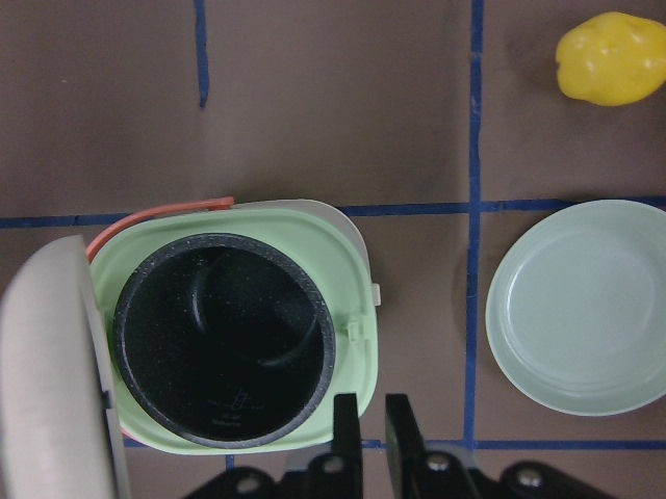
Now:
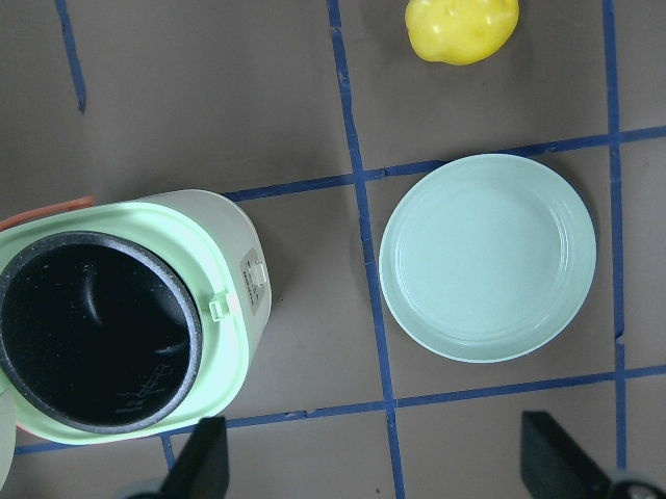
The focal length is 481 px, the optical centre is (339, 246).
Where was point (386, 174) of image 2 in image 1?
[504, 207]
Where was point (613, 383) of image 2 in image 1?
out of view
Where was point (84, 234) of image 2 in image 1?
[232, 237]
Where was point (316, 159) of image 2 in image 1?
[434, 183]
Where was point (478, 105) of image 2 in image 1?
[611, 148]
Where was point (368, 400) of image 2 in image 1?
[447, 438]
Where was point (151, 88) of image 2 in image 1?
[276, 92]
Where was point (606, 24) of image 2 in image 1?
out of view
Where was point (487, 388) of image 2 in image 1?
[574, 442]
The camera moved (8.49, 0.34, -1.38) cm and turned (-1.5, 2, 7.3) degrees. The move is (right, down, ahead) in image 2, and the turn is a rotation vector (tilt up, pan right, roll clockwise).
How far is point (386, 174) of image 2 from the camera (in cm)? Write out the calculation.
In image 1: (504, 207)
Lens distortion: small
Without the rotation = (504, 207) rotated by (1.5, -2, -7.3) degrees = (479, 175)
Shift in x = 479 − 386 = 93 px
Pixels from centre = 479 − 339 = 140 px
Depth = (focal length × move right − pixels from centre × move ahead) / shift = (481 × 8.49 − 140 × (-1.38)) / 93 = (4083.69 − (-193.2)) / 93 = 4276.89 / 93 = 46.0 cm
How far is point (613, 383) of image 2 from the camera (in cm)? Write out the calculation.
In image 1: out of view, so can't triangulate
Depth by eye ≈ 50.2 cm
